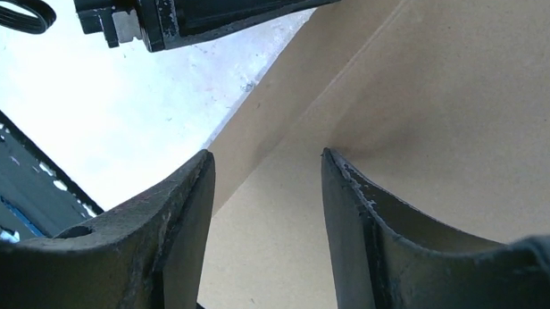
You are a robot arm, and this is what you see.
(1) Which direction and how far sideways to align the fingertips with the cardboard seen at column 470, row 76, in mm? Format: JSON Count left as positive.
Solution: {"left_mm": -67}
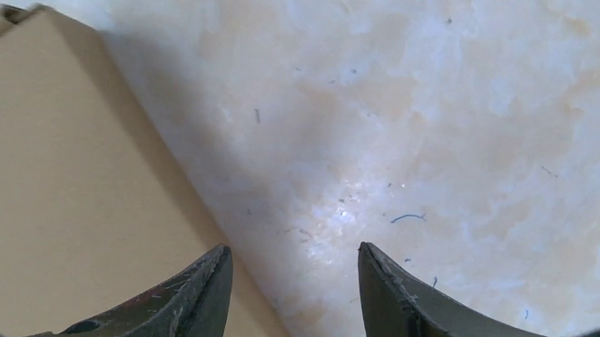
(2) Which direction and how far sideways to align the fingertips with the cardboard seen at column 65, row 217, in mm? Format: JSON Use signs: + is left.
Solution: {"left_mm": 94}
